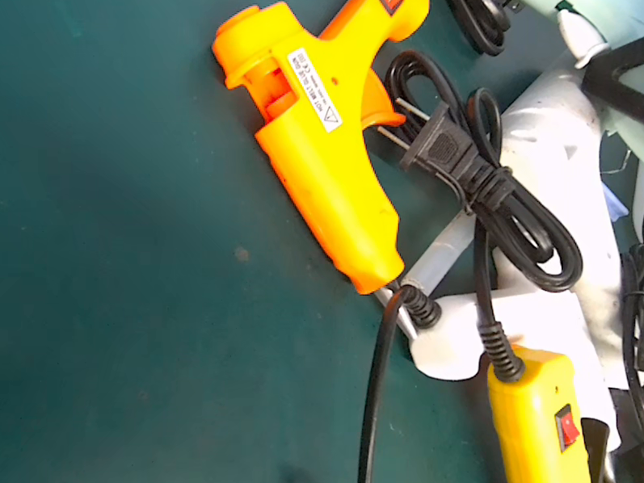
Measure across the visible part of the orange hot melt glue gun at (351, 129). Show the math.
Actual span ≈ 8.1 cm
Endpoints: (323, 32), (394, 279)
Span in pixels = sqrt((394 - 323)^2 + (279 - 32)^2) = 257 px
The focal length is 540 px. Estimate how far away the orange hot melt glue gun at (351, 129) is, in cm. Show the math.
Depth = focal length * actual span / span in pixels = 540 * 8.1 / 257 = 17.0 cm
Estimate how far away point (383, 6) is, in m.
0.199
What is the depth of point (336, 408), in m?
0.185
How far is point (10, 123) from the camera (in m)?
0.145
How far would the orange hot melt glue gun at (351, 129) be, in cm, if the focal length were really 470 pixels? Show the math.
Depth = focal length * actual span / span in pixels = 470 * 8.1 / 257 = 14.8 cm
